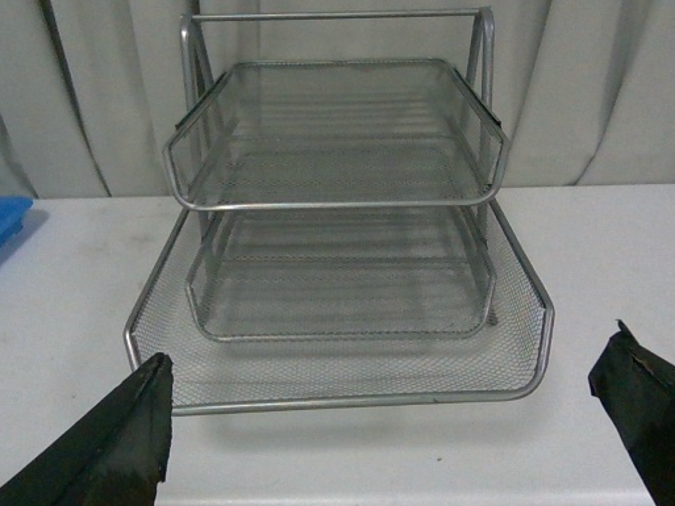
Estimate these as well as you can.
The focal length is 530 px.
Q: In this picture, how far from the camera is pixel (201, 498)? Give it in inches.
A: 14.1
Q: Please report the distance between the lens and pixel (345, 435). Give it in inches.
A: 15.8
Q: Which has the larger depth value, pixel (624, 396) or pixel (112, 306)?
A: pixel (112, 306)
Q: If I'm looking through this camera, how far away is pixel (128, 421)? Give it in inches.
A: 3.1
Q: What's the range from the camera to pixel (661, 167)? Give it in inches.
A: 27.9
